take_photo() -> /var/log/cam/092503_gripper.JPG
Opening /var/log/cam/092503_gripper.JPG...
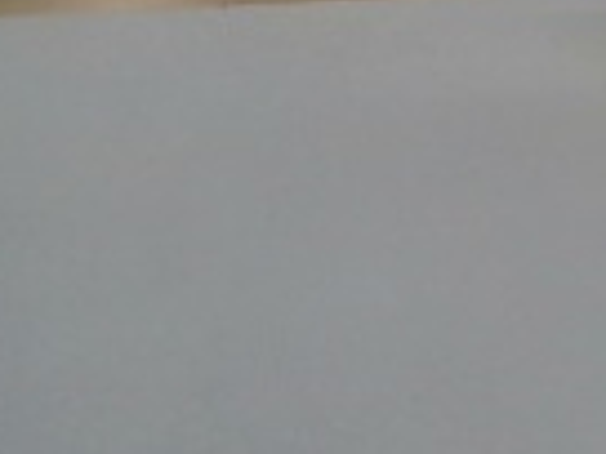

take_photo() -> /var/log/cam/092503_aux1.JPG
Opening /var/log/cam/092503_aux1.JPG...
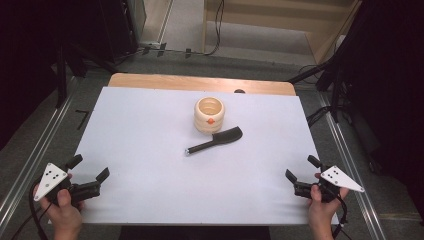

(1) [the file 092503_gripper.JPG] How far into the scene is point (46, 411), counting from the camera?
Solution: 20.3 cm
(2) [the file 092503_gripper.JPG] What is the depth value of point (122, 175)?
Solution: 29.9 cm
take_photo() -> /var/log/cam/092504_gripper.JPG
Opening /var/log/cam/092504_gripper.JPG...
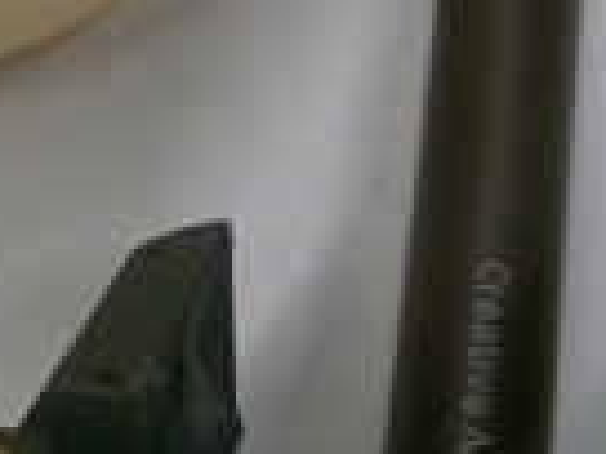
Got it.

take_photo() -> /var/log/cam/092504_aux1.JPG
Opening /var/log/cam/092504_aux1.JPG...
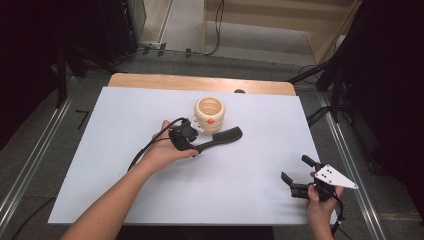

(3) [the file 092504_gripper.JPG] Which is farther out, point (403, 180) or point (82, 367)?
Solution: point (403, 180)
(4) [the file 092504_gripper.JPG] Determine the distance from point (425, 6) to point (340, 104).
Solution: 1.9 cm
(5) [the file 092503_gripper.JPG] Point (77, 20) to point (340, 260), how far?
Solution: 21.1 cm
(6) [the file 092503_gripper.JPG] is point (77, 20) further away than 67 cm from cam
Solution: no
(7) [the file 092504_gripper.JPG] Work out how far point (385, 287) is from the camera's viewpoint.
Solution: 12.8 cm
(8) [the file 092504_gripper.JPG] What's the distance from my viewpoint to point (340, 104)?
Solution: 13.6 cm
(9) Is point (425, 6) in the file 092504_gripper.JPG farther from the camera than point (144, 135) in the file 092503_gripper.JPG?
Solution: no
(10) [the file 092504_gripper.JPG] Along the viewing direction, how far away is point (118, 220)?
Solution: 13.3 cm
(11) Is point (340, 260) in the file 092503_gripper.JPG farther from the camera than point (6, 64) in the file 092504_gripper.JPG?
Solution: yes
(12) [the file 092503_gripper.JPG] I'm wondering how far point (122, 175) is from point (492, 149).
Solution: 12.5 cm
